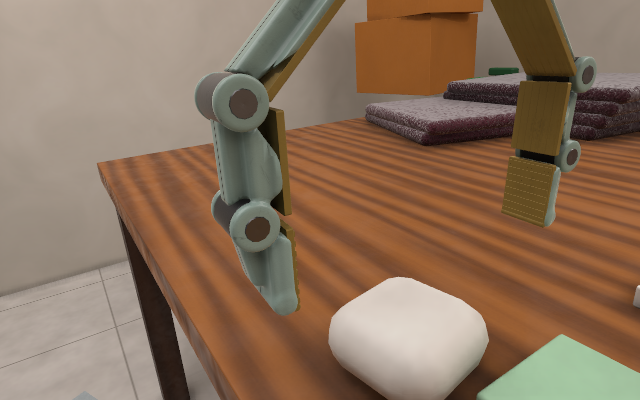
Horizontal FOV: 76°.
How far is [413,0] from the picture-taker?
6.107 ft

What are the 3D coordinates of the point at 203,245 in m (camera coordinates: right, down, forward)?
(-0.155, 0.061, 0.549)

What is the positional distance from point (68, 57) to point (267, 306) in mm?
1923

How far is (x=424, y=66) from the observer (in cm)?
193.9

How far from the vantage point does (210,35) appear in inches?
83.99

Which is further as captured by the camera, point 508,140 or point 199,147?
point 199,147

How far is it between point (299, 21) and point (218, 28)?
7.254 ft

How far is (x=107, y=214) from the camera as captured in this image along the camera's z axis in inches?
81.99

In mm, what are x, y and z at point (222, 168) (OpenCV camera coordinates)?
(-39, -13, 167)

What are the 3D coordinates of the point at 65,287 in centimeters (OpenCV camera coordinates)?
(-121.3, 41.7, 196.7)

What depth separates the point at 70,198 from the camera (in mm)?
1975

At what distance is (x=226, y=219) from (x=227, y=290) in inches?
11.40

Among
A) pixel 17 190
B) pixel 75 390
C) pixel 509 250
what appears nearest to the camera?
pixel 509 250

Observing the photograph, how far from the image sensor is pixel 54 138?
6.163 ft

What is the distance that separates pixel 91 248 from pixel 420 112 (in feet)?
5.884

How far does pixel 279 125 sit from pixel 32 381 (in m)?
1.679

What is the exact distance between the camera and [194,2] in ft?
6.733

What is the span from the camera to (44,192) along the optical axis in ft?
6.268

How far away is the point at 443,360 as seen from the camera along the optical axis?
262mm

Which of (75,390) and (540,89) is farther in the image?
(75,390)

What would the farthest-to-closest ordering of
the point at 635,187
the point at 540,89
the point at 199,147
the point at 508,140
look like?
1. the point at 199,147
2. the point at 508,140
3. the point at 635,187
4. the point at 540,89

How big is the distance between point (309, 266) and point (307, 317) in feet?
0.319
